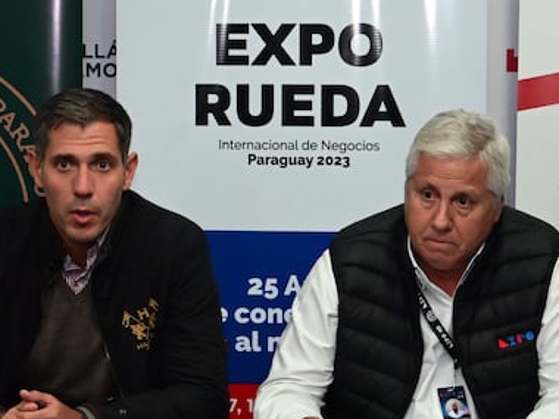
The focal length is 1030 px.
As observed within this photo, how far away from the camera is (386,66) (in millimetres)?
3260

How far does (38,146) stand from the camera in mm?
2339

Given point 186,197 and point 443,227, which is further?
point 186,197

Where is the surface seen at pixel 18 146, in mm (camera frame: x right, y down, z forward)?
(-879, -213, 3515)

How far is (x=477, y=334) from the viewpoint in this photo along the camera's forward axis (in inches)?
87.8

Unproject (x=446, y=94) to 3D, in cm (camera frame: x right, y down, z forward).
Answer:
(53, -36, 325)

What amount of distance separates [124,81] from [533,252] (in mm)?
1517

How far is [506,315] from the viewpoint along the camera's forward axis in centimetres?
224

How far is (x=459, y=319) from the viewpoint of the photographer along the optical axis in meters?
2.24

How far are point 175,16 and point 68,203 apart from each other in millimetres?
1169

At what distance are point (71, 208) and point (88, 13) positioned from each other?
1519mm

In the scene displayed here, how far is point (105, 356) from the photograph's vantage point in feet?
7.75

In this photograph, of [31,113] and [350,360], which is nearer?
[350,360]

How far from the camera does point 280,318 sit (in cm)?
336

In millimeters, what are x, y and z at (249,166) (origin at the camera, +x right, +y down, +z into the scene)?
(-96, -136, 3310)

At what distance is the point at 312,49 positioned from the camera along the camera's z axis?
3.28m

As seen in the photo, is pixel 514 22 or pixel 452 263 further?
pixel 514 22

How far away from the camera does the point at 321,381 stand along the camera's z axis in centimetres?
227

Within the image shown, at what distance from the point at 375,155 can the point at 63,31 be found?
1.11 metres

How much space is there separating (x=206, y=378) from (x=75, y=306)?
0.36 m

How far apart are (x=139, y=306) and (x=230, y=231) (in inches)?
40.2
